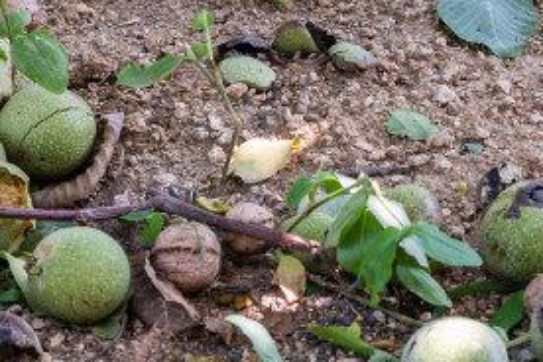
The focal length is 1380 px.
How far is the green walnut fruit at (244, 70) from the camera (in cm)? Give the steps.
Endpoints: (218, 65), (276, 79)
Real size ≈ 10.4 cm
Apparent size = √((276 − 218)² + (79 − 65)²) = 60 px
Distance = focal length × real size ÷ apparent size = 1380 × 10.4 ÷ 60 = 239.2 cm
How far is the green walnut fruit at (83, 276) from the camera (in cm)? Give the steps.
Endpoints: (23, 287), (131, 287)
Real size ≈ 15.4 cm
Apparent size = 131 − 23 = 108 px
Distance = focal length × real size ÷ apparent size = 1380 × 15.4 ÷ 108 = 196.8 cm
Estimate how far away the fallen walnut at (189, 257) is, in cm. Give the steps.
Endpoints: (185, 222), (185, 294)
Real size ≈ 10.5 cm
Apparent size = 294 − 222 = 72 px
Distance = focal length × real size ÷ apparent size = 1380 × 10.5 ÷ 72 = 201.2 cm
